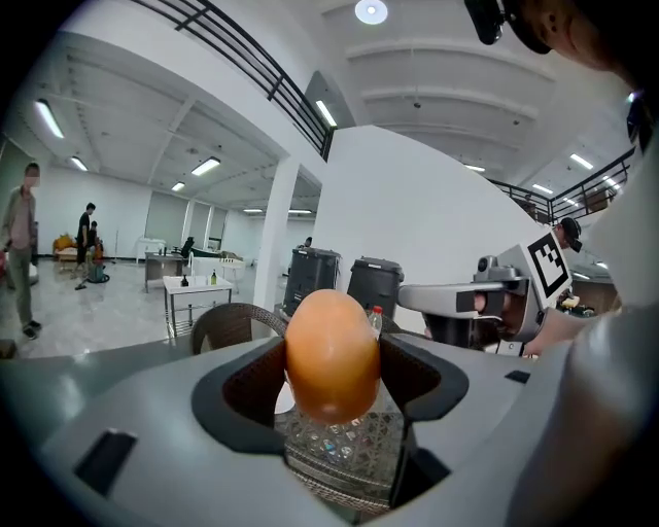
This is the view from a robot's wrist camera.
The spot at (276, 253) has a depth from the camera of 206.3 cm.
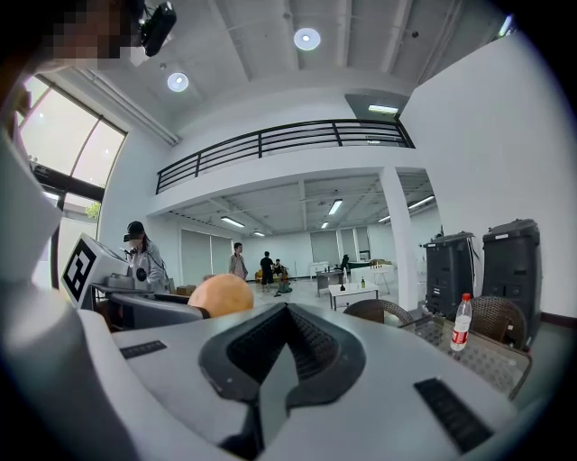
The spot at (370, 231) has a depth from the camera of 501.1 cm.
